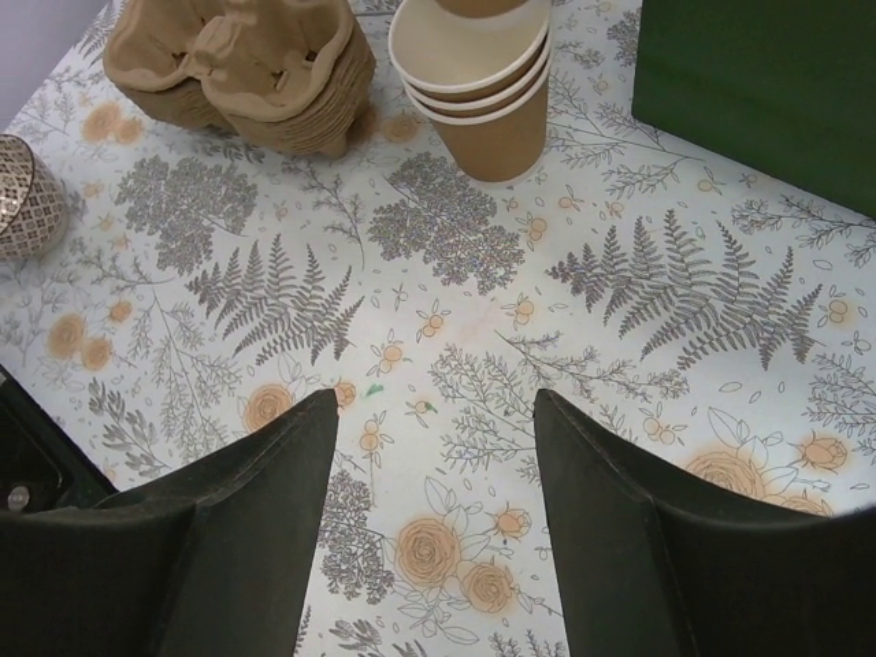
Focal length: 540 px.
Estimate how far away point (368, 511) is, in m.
0.341
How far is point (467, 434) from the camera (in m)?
0.338
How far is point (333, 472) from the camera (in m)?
0.355
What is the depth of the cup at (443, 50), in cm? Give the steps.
Physical size ≈ 8.2 cm
Edge pixels: (388, 49), (537, 54)
Size in the image = √((537 − 388)² + (54 − 49)²) = 149 px
Distance = focal length × physical size / size in the image = 540 × 8.2 / 149 = 29.7 cm
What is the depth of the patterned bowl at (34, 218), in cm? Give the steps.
Physical size ≈ 8.4 cm
Edge pixels: (34, 153), (34, 255)
Size in the image = 255 − 153 = 102 px
Distance = focal length × physical size / size in the image = 540 × 8.4 / 102 = 44.5 cm
